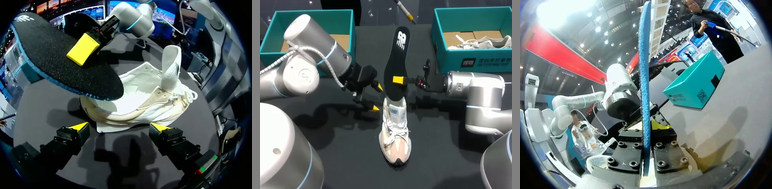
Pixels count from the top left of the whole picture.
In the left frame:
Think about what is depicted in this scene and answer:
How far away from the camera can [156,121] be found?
159 millimetres

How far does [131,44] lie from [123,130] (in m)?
0.528

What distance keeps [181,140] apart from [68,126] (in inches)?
9.28

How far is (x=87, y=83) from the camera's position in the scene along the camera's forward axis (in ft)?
0.232

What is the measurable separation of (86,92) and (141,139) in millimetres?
166

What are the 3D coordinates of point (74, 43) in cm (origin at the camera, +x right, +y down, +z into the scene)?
(-6.2, -6.4, 7.9)

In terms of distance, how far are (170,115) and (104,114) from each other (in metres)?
0.137

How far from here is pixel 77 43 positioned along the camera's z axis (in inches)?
2.71

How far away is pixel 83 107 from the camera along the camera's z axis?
0.125m

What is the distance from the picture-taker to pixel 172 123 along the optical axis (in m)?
0.191

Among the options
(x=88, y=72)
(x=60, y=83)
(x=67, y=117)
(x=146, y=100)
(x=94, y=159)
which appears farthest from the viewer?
(x=67, y=117)

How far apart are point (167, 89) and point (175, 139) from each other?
2.94 inches

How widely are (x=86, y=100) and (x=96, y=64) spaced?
0.181ft

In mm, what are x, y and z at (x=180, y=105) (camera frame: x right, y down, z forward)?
(134, 26, 160)

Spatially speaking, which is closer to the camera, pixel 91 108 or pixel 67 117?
pixel 91 108

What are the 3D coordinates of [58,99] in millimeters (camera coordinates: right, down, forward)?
(-220, 18, 221)

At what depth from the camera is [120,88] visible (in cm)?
11.5

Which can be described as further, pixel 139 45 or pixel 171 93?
pixel 139 45

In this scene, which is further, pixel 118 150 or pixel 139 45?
pixel 139 45

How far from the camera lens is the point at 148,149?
154mm

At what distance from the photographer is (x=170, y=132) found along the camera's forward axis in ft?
0.227

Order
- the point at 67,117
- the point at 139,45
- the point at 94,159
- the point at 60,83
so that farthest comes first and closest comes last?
the point at 139,45 > the point at 67,117 > the point at 94,159 > the point at 60,83

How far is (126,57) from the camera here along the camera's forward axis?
1.216ft
